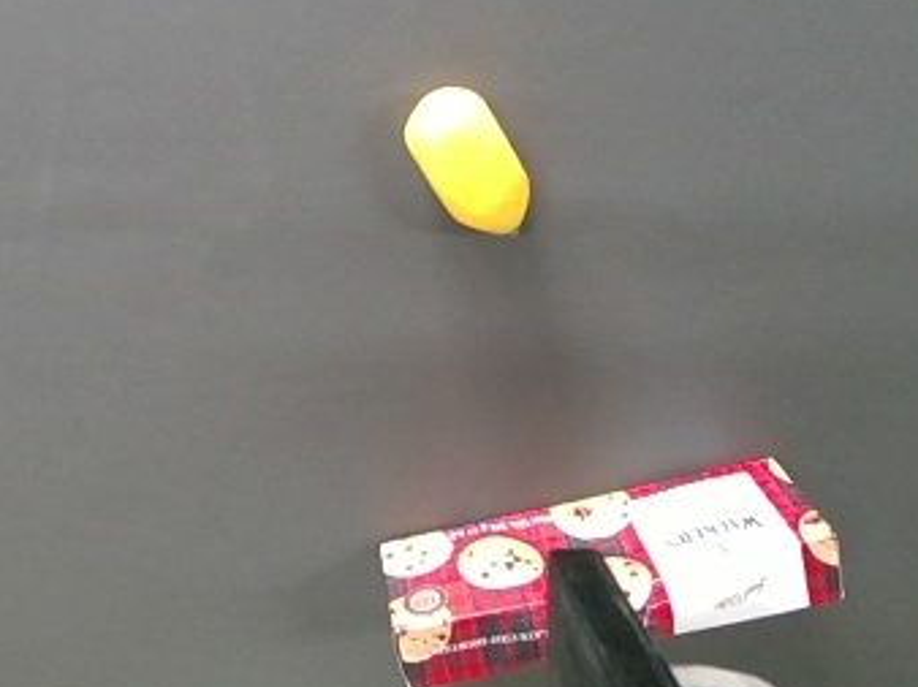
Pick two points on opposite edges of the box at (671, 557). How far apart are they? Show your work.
True size: about 25.4 cm
Edge pixels: (391, 617), (826, 524)
Size in pixels = sqrt((826 - 391)^2 + (617 - 524)^2) = 445 px
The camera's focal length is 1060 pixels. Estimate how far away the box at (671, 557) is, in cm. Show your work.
Distance = focal length * true size / size in pixels = 1060 * 25.4 / 445 = 60.5 cm
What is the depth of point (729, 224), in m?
0.588
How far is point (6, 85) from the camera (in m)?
0.572
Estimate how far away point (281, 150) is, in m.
0.579
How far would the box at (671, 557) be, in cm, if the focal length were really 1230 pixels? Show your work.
Distance = focal length * true size / size in pixels = 1230 * 25.4 / 445 = 70.2 cm
